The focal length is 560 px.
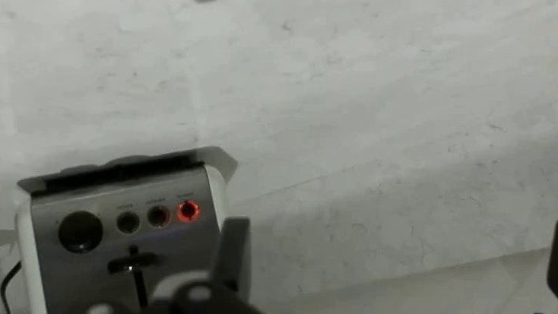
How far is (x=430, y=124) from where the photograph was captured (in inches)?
21.73

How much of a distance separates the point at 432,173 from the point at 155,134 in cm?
41.0

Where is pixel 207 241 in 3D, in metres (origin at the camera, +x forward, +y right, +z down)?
(0.430, -0.055, 0.065)

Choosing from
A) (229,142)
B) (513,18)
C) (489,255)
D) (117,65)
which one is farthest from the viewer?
(489,255)

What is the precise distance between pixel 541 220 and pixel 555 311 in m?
0.102

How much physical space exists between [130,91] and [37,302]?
19.1 centimetres

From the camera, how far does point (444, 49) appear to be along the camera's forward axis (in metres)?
0.342

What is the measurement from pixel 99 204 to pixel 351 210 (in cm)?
39.6

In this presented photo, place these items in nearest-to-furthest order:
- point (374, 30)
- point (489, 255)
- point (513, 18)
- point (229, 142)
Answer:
1. point (374, 30)
2. point (513, 18)
3. point (229, 142)
4. point (489, 255)

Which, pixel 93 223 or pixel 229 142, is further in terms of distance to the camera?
pixel 229 142

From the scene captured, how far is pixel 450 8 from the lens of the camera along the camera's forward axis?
11.19 inches

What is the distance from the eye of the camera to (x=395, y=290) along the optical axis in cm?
70.8

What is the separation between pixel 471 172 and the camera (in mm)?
663

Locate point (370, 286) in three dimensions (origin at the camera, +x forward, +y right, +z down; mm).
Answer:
(727, 121, 171)

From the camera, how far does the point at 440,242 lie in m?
0.680

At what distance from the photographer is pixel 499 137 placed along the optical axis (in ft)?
2.104

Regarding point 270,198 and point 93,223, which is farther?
point 270,198

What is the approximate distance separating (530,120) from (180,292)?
1.914 feet

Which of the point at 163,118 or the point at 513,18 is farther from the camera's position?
the point at 163,118

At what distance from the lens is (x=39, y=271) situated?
0.400 m

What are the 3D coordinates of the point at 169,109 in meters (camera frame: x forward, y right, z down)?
(0.341, -0.066, -0.029)

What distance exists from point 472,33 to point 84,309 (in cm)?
28.7

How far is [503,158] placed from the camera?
643 mm
